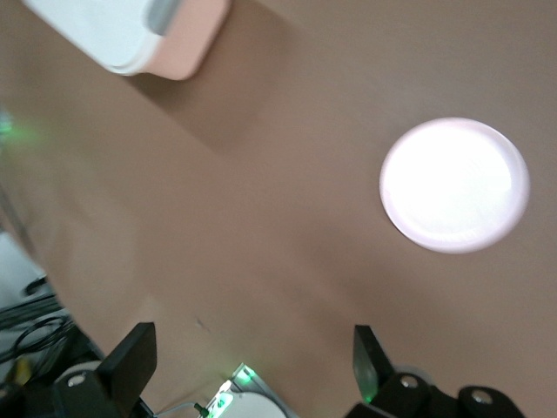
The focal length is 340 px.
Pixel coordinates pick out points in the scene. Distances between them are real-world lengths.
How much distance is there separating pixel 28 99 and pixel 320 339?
88.6 centimetres

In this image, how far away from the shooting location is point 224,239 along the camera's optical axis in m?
0.638

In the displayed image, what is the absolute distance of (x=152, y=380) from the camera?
732 mm

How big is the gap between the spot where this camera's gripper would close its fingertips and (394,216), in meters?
0.396

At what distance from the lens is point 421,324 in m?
0.516

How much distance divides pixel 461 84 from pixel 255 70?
33.1 centimetres

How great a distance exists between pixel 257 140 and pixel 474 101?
1.122 ft

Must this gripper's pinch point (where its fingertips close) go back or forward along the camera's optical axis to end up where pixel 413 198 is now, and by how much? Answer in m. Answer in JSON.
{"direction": "forward", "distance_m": 0.340}

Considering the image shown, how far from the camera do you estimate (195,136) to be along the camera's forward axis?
648mm

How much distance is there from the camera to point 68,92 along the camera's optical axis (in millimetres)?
771

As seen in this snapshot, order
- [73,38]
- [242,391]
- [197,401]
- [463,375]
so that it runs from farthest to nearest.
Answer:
[197,401]
[242,391]
[73,38]
[463,375]

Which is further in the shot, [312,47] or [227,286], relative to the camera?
[227,286]

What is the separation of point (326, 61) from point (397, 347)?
472 millimetres

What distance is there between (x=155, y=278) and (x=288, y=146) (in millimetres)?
397

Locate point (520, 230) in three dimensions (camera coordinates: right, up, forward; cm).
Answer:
(33.0, -2.7, 46.0)

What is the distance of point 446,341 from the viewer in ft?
1.655

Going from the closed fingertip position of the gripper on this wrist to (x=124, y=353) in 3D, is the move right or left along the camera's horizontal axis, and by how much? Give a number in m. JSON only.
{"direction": "left", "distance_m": 0.046}

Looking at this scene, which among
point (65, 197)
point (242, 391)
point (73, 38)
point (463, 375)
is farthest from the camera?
point (65, 197)

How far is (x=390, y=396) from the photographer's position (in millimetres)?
99

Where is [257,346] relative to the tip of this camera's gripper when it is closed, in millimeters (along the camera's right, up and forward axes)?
(-33, -194, 464)

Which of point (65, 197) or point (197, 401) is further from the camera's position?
point (65, 197)

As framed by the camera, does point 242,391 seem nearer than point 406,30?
No

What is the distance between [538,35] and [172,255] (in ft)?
2.265

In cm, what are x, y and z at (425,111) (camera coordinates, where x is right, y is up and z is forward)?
(21.4, 14.7, 49.5)

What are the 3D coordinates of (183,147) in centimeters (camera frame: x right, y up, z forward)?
(-19.1, 12.3, 66.0)

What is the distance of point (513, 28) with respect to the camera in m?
0.448

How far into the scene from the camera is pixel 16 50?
826 mm
